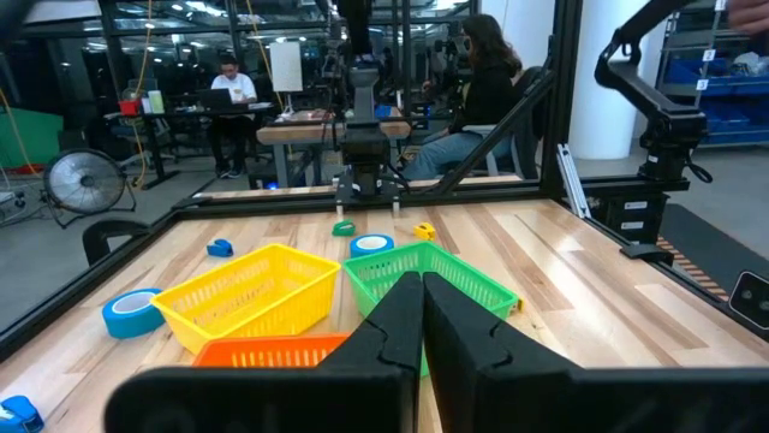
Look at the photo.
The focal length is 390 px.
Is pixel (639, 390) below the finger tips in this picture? Yes
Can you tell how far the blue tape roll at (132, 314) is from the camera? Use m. ~0.400 m
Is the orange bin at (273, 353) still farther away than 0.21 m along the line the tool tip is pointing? No
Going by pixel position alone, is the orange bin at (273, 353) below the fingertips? Yes
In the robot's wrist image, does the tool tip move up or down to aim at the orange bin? Down
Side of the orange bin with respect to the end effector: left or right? Left
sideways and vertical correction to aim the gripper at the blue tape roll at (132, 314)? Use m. Left 0.275 m; down 0.173 m
